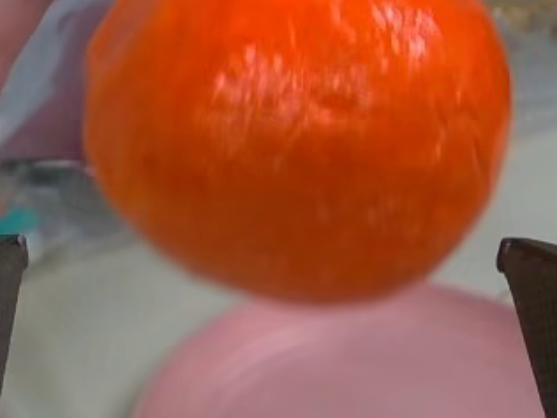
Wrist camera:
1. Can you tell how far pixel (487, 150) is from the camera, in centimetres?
10.3 cm.
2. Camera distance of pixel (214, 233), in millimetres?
97 mm.
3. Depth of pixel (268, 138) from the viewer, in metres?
0.091 m.
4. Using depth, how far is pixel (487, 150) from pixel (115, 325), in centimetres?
27.2 cm.
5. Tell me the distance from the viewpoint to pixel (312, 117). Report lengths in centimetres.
9.1 cm.
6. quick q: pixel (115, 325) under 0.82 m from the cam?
Yes.
